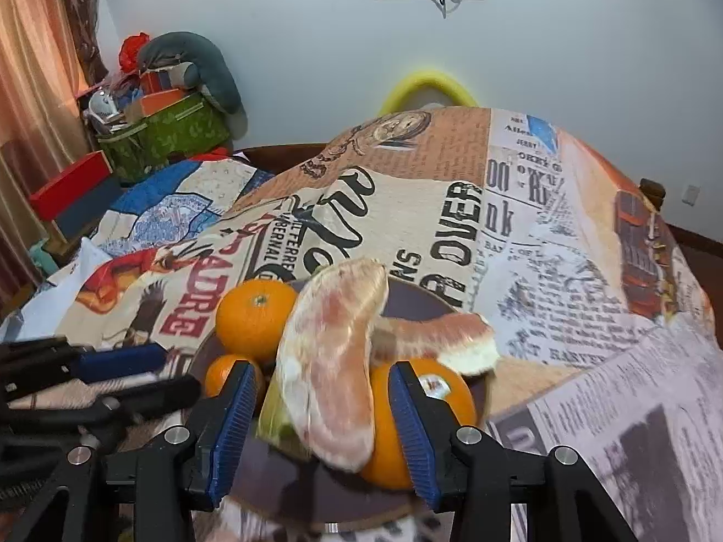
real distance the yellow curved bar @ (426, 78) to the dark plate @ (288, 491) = 132 cm.
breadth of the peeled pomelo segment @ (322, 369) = 4 cm.
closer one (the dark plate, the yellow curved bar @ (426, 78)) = The dark plate.
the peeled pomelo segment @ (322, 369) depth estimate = 15 cm.
